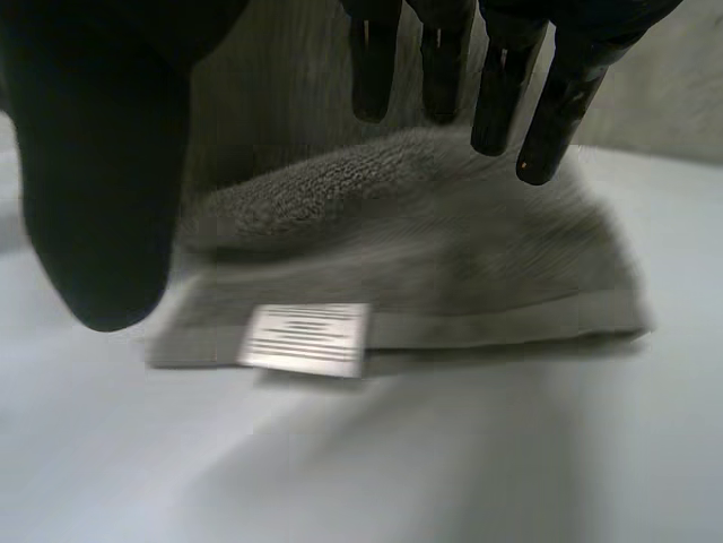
Distance of the point at column 636, row 149 from the lens in cm? Leave out the unit. -> 57.2
Camera distance of the point at column 581, row 170 in cm? Leave out the unit. -> 50.6
Which is closer to the camera if you compare the point at column 705, row 40 and the point at column 682, row 198? -> point at column 682, row 198
whats closer to the camera the point at column 618, row 83 or the point at column 720, row 315 -> point at column 720, row 315
